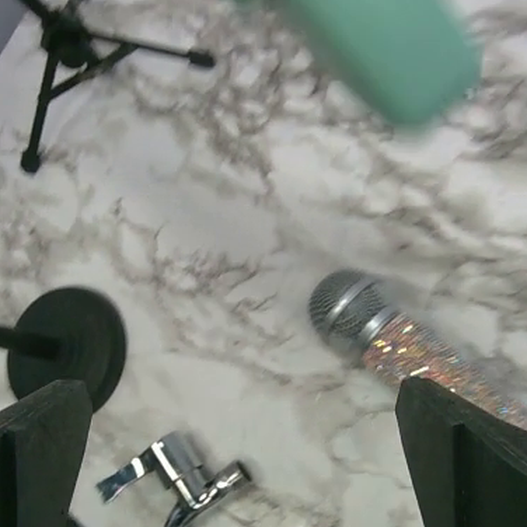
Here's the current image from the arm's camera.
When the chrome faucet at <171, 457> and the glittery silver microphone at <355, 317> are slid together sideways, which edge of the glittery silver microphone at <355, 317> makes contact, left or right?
left
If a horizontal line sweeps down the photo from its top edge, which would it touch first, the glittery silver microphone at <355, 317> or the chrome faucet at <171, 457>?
the glittery silver microphone
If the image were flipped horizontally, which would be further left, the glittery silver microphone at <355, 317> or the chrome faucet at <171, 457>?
the glittery silver microphone
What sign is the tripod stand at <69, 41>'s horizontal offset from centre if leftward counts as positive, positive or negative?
positive
